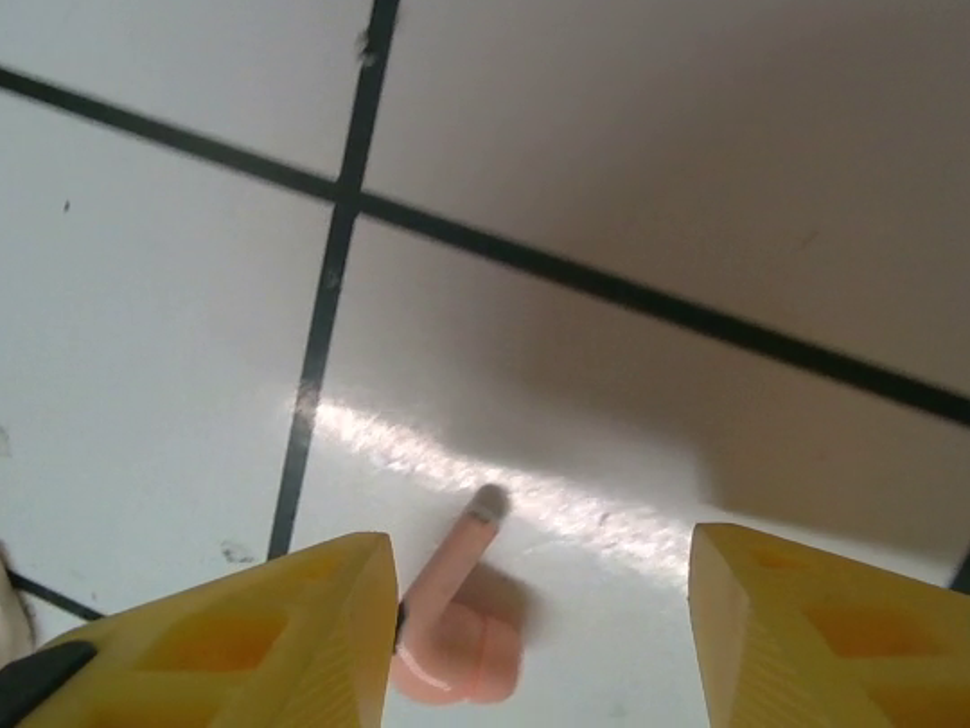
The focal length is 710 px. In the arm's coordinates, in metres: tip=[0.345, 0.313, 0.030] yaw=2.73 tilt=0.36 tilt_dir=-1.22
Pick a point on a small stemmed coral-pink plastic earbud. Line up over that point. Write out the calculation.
Small stemmed coral-pink plastic earbud: pixel (458, 655)
Going straight down, the gripper lands at: (565, 507)
Offset right in the picture ≈ -0.015 m
Offset up in the picture ≈ -0.022 m
Picture right, in the arm's axes = (cos(yaw), sin(yaw)) = (cos(2.73), sin(2.73)) = (-0.916, 0.400)
Picture up, in the arm's axes = (-sin(yaw), cos(yaw)) = (-0.400, -0.916)
Move = offset right × picture right + offset up × picture up = -0.015 × (-0.916, 0.400) + (-0.022) × (-0.400, -0.916) = (0.023, 0.014) m
Target = tip + move = (0.345, 0.313) + (0.023, 0.014) = (0.368, 0.327) m
Distance to move = √(0.023² + 0.014²) = 0.027 m
Already lined up (within 0.02 m)? 0.027 ≥ 0.02, so no
